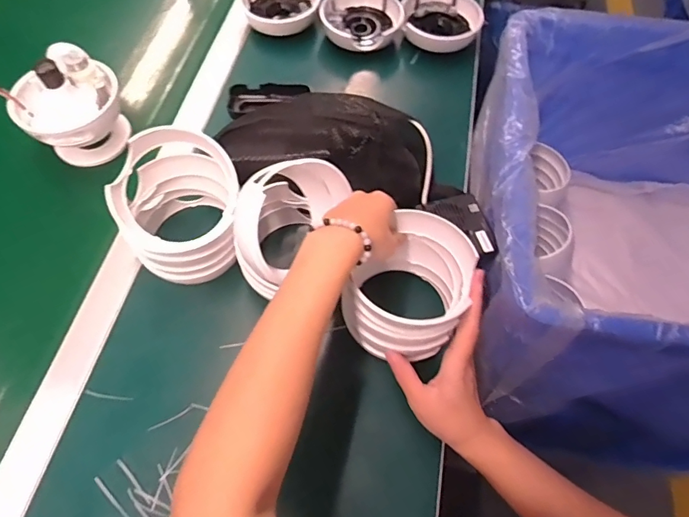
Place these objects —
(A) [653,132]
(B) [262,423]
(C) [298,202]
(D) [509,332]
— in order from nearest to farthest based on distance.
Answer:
(B) [262,423], (D) [509,332], (C) [298,202], (A) [653,132]

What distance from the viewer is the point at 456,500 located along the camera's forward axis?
617 millimetres

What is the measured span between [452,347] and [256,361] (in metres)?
0.18

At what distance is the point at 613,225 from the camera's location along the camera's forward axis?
29.16 inches

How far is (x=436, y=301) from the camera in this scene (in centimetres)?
49.3

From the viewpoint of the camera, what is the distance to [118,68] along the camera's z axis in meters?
1.41

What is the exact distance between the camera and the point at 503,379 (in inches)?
18.11

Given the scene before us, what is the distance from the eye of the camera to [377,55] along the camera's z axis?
67.8 centimetres

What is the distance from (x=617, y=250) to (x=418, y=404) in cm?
51.7

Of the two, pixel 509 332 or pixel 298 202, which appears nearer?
pixel 509 332

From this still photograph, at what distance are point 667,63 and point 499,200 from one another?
35.9cm

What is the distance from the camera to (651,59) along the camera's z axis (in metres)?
0.58

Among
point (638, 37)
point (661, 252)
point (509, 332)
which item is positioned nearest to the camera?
point (509, 332)

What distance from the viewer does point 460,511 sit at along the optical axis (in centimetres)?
61.1

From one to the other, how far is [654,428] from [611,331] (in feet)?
0.80

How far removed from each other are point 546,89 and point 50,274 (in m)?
1.00

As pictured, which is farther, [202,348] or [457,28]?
[457,28]

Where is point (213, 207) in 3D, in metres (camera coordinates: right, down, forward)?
(-0.157, -0.061, 0.549)

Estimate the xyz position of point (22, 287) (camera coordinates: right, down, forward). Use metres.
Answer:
(-0.654, 0.058, 0.930)

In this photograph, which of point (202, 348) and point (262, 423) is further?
point (202, 348)

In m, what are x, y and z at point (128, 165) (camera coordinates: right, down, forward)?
(-0.213, -0.092, 0.452)

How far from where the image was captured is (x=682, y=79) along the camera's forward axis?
1.935 ft

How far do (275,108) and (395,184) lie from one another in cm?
17.0
